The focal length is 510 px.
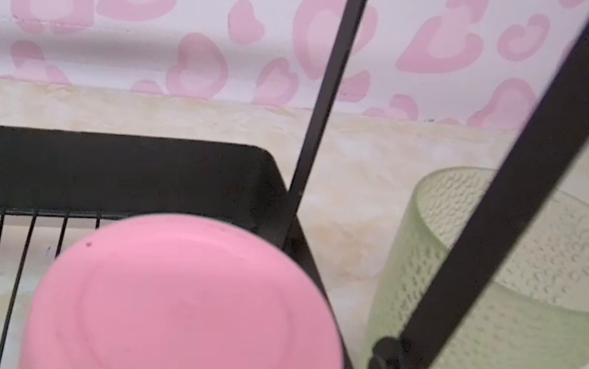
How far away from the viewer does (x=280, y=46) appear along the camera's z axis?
50.3 centimetres

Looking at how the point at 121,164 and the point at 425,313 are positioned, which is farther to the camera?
the point at 121,164

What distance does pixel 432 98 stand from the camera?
56.0 cm

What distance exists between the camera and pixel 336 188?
0.396 m

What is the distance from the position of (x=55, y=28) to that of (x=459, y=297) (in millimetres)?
446

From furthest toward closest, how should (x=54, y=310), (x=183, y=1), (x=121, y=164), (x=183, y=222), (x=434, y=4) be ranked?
(x=434, y=4)
(x=183, y=1)
(x=121, y=164)
(x=183, y=222)
(x=54, y=310)

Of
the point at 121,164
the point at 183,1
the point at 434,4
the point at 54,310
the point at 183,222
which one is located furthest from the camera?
the point at 434,4

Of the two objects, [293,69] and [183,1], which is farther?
[293,69]

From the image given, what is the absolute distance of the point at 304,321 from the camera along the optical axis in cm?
9.6

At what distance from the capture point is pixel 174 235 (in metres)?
0.105

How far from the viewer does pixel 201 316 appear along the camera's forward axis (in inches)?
3.52

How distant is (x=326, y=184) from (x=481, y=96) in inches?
9.34

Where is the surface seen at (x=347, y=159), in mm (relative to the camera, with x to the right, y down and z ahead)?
(37, -16, 436)

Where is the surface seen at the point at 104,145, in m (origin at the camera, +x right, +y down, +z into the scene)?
(-0.097, -0.020, 0.248)

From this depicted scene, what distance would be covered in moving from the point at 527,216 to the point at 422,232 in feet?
0.295

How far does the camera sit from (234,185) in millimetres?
279

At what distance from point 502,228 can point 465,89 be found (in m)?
0.477

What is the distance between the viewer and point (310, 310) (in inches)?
3.87

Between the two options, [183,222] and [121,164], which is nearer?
[183,222]

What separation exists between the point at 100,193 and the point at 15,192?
47 mm

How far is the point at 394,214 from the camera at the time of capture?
0.387m

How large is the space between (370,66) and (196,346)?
47.0cm

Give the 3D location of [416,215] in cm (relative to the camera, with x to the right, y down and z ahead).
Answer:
(4.0, 1.2, 19.8)
